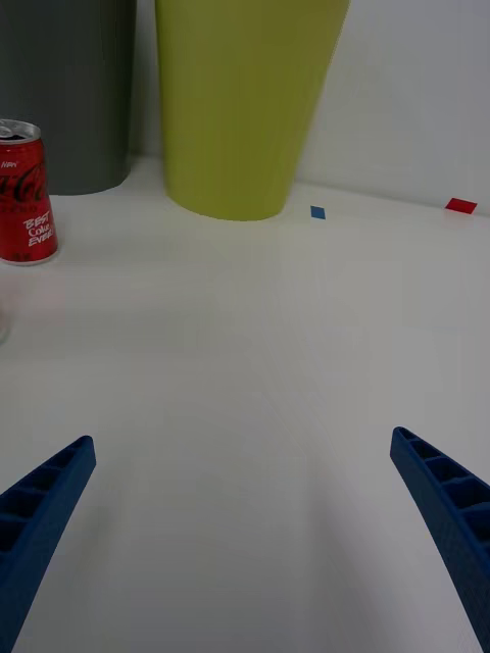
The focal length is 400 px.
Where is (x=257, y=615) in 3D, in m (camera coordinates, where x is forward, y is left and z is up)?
(0.178, -0.006, -0.130)

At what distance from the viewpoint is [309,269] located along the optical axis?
1.367ft

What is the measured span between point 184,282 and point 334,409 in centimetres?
17.6

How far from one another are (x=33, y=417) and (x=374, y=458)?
209 mm

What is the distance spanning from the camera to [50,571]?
0.583 feet

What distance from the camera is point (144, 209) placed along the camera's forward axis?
46.1cm

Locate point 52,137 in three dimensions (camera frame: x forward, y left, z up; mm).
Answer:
(405, 195, 194)

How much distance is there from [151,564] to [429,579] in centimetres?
13.9

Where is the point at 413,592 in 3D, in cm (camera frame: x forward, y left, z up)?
(19.5, -8.4, -13.1)

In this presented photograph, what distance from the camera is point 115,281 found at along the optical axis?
350 millimetres

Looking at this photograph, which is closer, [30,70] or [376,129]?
[30,70]

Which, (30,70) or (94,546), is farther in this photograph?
(30,70)

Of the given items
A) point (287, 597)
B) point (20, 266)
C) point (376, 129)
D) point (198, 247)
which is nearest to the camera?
point (287, 597)

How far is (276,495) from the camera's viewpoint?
0.223 metres

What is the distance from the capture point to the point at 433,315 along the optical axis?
38.8cm

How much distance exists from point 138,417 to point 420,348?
0.242 m

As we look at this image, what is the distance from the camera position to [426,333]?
14.37 inches

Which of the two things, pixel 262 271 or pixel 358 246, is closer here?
pixel 262 271

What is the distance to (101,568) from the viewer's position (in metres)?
0.182

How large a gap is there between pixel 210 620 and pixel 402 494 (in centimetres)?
12.8

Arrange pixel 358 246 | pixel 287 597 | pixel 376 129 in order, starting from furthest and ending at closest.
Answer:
pixel 376 129 > pixel 358 246 > pixel 287 597

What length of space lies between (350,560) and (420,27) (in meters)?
0.585

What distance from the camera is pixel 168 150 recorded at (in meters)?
0.460
